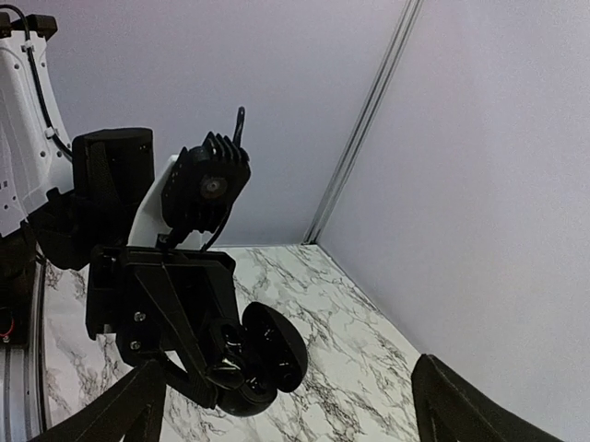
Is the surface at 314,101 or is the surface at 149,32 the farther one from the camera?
the surface at 314,101
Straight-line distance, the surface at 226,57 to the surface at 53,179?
approx. 0.451 m
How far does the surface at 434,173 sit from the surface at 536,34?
approx. 0.404 m
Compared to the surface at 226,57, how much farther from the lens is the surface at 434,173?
approx. 0.096 m
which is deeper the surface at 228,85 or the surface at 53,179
the surface at 228,85
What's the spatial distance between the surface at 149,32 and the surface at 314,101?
approx. 0.420 m
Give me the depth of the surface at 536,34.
approx. 0.440 m
